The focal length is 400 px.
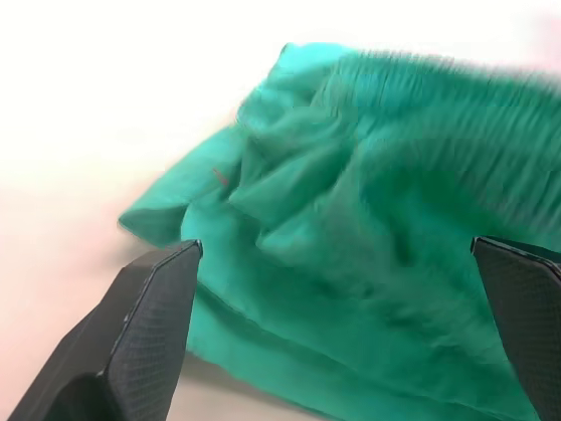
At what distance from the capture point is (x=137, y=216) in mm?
159

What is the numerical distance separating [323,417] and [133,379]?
98 mm

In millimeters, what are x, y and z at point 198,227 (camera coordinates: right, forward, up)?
(-30, 147, -6)

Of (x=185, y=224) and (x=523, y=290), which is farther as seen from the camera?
(x=185, y=224)

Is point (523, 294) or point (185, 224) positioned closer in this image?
point (523, 294)

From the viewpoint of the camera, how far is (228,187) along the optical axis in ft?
0.52

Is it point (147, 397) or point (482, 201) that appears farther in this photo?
point (482, 201)

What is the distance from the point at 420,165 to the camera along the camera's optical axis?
0.317 feet

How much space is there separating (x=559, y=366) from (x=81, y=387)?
0.08 m

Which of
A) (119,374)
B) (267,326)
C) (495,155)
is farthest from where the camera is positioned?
(267,326)

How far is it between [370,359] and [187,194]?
9.0 cm

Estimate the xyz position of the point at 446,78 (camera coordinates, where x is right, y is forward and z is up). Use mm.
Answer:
(41, 95, 32)

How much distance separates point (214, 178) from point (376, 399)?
0.330ft

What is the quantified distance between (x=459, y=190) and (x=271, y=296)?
0.07m

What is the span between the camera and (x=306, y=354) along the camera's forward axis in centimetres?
13.3

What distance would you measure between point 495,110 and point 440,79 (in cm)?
1.5

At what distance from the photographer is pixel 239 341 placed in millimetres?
134

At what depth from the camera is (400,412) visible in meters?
0.13

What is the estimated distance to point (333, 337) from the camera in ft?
0.43

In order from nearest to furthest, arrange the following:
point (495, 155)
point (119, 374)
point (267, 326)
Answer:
point (119, 374) < point (495, 155) < point (267, 326)

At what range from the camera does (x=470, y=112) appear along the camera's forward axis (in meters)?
0.09

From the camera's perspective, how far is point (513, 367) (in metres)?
0.08

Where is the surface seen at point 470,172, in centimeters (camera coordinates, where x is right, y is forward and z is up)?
(4.5, 9.3, 0.9)
